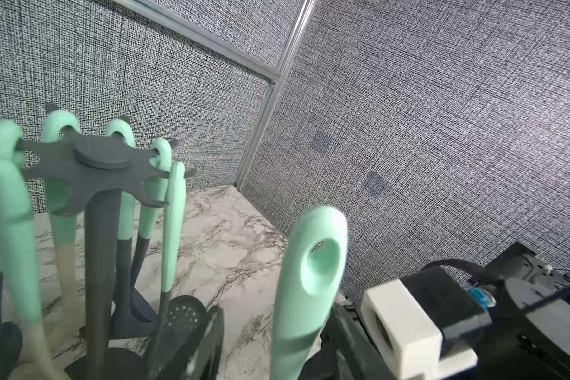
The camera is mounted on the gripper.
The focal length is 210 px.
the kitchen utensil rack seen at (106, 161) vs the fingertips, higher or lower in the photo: higher
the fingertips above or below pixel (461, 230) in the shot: below
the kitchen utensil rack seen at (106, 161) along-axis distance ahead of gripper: 5 centimeters
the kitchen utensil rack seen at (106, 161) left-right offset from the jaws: 9 centimeters to the left
